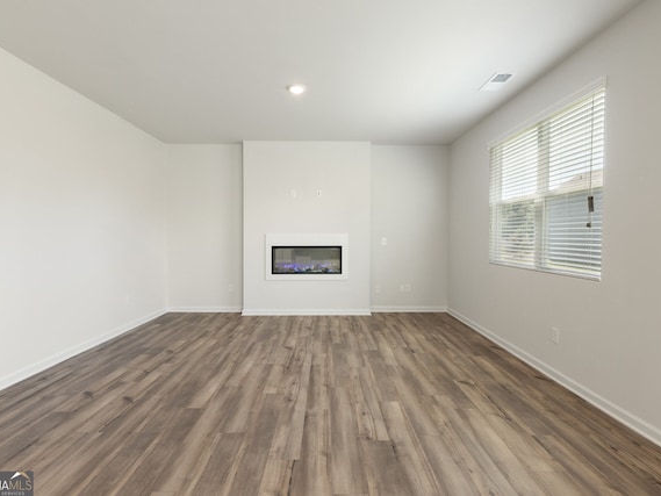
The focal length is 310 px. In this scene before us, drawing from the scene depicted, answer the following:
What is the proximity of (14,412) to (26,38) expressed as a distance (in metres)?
2.67

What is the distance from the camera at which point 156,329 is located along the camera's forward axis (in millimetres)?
4145

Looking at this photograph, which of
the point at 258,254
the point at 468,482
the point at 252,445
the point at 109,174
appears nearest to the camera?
the point at 468,482

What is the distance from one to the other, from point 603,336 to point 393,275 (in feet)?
10.2

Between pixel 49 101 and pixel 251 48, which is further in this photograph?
pixel 49 101

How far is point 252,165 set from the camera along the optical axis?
16.1ft

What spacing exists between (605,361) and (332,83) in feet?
10.2

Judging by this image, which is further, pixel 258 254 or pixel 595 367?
pixel 258 254

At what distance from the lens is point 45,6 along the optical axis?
1.99m

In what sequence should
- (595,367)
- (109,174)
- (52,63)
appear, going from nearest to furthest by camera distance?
(595,367)
(52,63)
(109,174)

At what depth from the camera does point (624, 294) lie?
2029mm

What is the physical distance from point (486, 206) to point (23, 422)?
4.67m

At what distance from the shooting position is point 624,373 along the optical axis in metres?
2.02

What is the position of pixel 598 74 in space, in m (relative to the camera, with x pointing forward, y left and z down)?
(2.25, -1.92, -1.24)

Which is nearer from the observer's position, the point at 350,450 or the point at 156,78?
the point at 350,450

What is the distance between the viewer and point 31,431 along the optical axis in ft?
6.32

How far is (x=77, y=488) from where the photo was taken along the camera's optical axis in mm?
1476

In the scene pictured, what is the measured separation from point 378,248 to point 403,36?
327 cm

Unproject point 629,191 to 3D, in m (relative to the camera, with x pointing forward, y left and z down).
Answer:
(2.01, -1.91, -0.36)

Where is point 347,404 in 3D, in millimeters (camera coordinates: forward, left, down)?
(2232, -124, 1112)

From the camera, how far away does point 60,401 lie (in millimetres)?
2291

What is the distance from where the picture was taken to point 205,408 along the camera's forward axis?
7.18 feet

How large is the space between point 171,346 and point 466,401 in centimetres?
298
